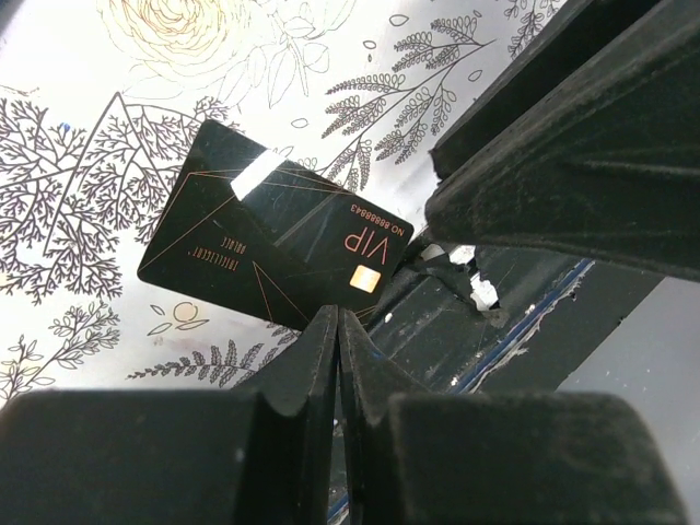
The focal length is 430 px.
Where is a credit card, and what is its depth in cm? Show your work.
Location: (258, 237)
Endpoints: (169, 196), (378, 300)
Span in pixels = √((378 - 169)² + (300 - 196)²) = 233 px
Actual span ≈ 8.5 cm
Distance = focal length · actual span / span in pixels = 430 · 8.5 / 233 = 15.7 cm
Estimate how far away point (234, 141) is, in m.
0.13
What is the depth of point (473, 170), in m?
0.10
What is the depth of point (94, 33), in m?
0.11
